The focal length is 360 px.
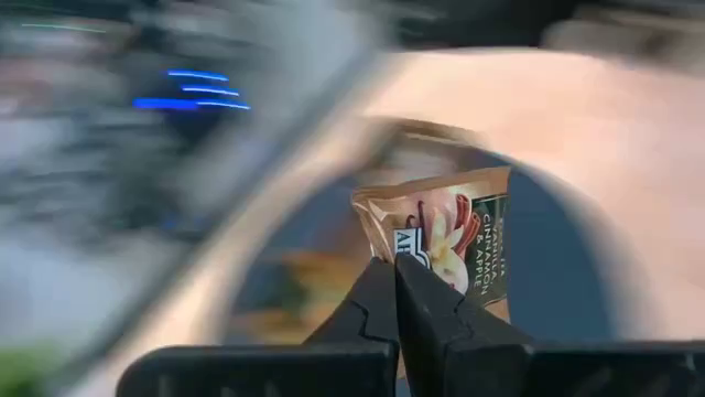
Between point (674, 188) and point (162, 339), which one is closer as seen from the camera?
point (674, 188)

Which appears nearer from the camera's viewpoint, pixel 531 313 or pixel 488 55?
pixel 531 313

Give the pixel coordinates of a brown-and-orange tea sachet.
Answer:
[443,234]

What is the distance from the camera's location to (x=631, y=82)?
35.6 cm

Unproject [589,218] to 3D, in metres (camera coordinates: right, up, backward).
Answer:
(0.194, -0.014, -0.293)

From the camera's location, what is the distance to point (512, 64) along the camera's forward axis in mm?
444

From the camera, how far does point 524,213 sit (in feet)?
1.05

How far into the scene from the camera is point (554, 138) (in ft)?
1.16

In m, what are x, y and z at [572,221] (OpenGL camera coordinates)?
(0.182, -0.016, -0.297)

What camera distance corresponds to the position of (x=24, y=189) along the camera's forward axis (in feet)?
5.29

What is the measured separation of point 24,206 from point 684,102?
87.51 inches

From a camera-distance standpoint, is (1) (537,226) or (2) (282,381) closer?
(2) (282,381)

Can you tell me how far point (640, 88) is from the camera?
1.140ft

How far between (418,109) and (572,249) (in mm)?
260

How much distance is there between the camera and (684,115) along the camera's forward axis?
313 mm

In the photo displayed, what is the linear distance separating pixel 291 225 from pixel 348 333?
1.244 ft

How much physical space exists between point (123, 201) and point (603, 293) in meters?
1.86

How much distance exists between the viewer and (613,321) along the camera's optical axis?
244mm
